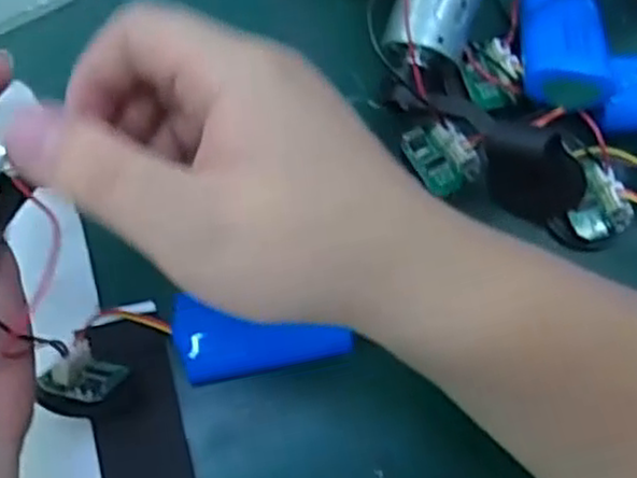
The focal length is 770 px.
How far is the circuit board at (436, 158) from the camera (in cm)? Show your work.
Edges: (416, 126), (460, 190)
Physical size ≈ 3.4 cm
Size in pixels = √((460 − 416)² + (190 − 126)²) = 78 px
Depth = focal length × physical size ÷ size in pixels = 770 × 3.4 ÷ 78 = 33.6 cm
